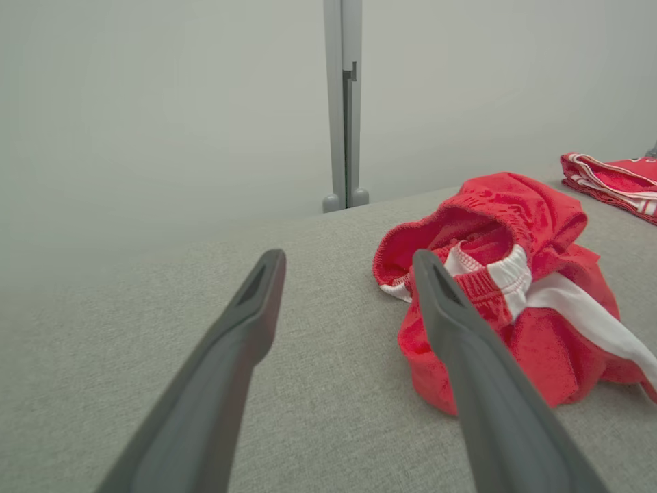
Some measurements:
- camera-to-surface at (x=144, y=259) distance (cm): 38.9
- the surface at (x=379, y=424) z distance from camera (cm): 20.7
- the surface at (x=332, y=320) camera range (cm): 27.6
